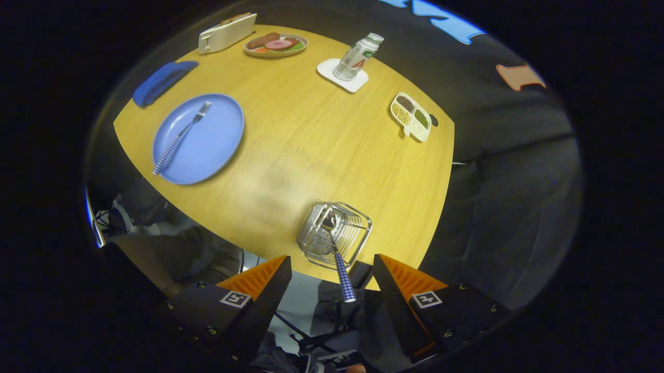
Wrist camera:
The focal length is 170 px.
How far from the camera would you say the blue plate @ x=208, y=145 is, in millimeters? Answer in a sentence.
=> The blue plate @ x=208, y=145 sits 236 millimeters from the camera.
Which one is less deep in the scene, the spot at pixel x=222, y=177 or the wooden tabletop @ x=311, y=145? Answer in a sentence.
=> Of the spot at pixel x=222, y=177 and the wooden tabletop @ x=311, y=145, the lower depth value goes to the spot at pixel x=222, y=177.
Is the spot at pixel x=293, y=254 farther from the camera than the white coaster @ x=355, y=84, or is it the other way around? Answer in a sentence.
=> Between the spot at pixel x=293, y=254 and the white coaster @ x=355, y=84, the greater distance from the camera belongs to the white coaster @ x=355, y=84.
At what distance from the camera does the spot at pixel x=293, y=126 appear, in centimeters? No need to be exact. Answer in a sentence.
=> In this image, the depth of the spot at pixel x=293, y=126 is roughly 31 centimeters.
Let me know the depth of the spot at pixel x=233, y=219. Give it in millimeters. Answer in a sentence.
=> The z-distance from the camera to the spot at pixel x=233, y=219 is 253 millimeters.
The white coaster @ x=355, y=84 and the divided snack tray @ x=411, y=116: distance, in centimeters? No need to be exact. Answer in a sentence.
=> A string stretched from the white coaster @ x=355, y=84 to the divided snack tray @ x=411, y=116 would measure 20 centimeters.
